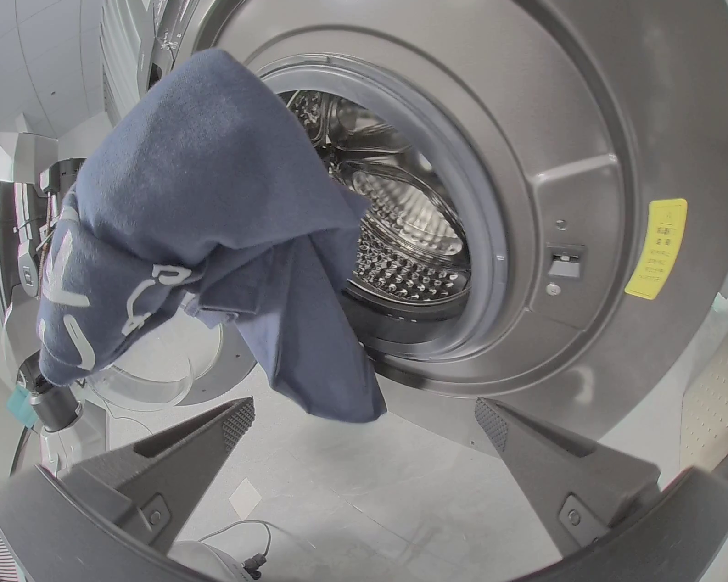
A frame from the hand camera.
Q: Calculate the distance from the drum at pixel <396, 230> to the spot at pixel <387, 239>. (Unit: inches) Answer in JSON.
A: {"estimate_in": 1.5}
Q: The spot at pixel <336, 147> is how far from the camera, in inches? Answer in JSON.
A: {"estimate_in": 19.1}
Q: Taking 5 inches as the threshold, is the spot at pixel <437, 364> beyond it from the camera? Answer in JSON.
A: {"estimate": true}
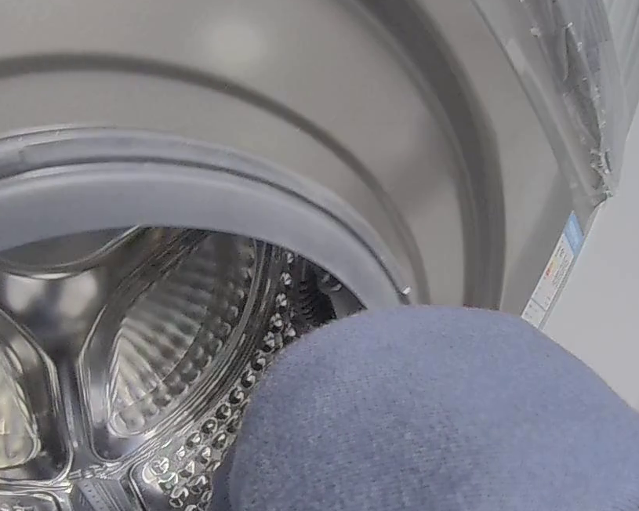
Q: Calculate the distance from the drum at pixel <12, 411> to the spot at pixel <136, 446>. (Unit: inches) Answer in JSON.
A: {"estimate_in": 6.5}
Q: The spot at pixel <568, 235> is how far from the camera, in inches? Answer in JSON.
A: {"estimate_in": 11.7}
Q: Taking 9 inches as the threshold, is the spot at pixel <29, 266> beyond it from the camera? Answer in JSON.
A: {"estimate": true}
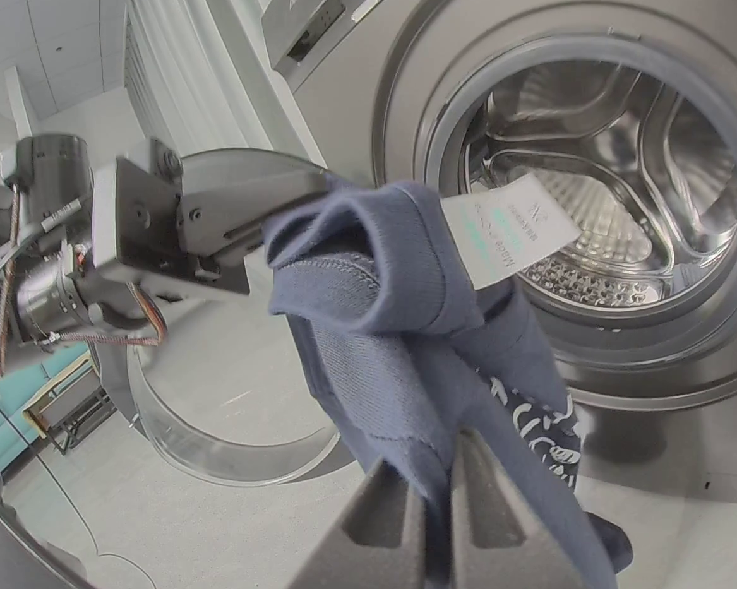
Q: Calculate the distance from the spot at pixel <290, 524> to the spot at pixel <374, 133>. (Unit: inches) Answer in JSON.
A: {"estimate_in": 33.4}
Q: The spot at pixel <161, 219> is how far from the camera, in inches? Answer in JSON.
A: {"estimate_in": 5.6}
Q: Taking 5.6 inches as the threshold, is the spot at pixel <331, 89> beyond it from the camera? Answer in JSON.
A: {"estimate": true}
